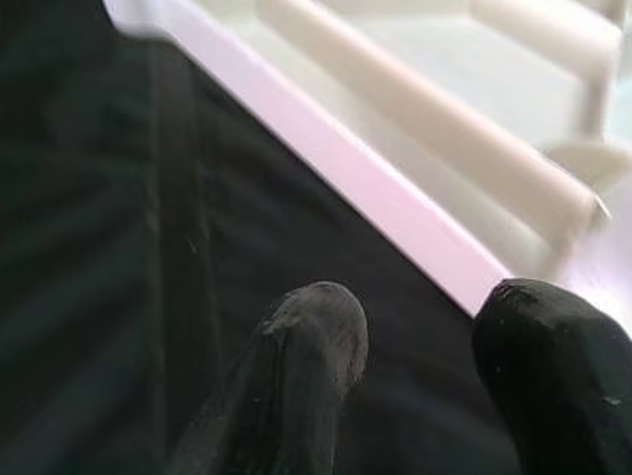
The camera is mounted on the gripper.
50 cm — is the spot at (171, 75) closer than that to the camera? Yes.
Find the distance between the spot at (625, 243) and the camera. 15.5 cm.
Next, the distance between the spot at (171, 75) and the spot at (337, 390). 26.6 cm.
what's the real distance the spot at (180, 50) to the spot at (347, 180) 15.0 cm.
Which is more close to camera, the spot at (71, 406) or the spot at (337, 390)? The spot at (337, 390).
